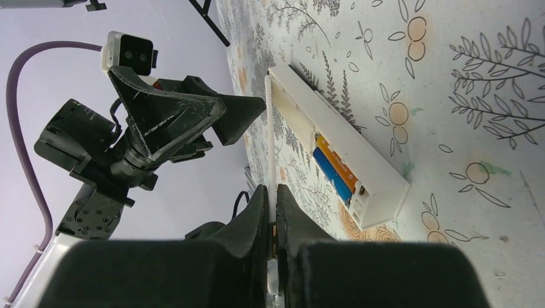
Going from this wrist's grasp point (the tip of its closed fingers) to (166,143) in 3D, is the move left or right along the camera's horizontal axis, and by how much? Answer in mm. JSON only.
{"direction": "left", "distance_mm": 99}

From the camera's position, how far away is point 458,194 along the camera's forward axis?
0.350ft

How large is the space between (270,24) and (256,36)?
62mm

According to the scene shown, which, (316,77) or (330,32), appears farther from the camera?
(316,77)

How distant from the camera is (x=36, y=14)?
56.1 cm

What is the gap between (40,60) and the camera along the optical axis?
22.81 inches

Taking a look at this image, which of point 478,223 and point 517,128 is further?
point 478,223

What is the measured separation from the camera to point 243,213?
0.334ft

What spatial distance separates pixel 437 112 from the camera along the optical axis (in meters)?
0.107

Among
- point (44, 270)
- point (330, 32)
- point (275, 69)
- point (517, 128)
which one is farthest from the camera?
point (44, 270)

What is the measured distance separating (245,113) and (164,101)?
8.6cm

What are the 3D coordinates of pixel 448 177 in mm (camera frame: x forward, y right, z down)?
(110, 69, 8)

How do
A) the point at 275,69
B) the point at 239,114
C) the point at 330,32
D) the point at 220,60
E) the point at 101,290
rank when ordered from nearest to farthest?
the point at 101,290 → the point at 330,32 → the point at 275,69 → the point at 239,114 → the point at 220,60

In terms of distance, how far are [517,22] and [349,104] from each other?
0.312ft

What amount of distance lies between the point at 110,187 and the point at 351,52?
32.1 centimetres

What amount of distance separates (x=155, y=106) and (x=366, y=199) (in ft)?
0.708

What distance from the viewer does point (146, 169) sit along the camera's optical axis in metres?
0.333

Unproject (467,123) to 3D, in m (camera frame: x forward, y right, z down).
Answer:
(0.096, 0.067, -0.012)

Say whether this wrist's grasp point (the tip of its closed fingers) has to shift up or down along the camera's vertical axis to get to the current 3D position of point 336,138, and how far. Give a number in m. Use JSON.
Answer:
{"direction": "up", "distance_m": 0.028}

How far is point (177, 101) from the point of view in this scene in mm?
253

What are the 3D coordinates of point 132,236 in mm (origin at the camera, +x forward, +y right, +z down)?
(719, -371, 207)

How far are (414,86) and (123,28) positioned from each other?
0.680 metres

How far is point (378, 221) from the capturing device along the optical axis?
5.55 inches

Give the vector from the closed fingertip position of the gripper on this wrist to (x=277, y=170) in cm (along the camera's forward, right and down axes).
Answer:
(24.0, 0.4, 0.0)

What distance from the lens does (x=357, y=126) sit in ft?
0.539

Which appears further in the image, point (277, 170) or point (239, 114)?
point (277, 170)

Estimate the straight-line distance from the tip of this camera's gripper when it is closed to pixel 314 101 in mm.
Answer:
75
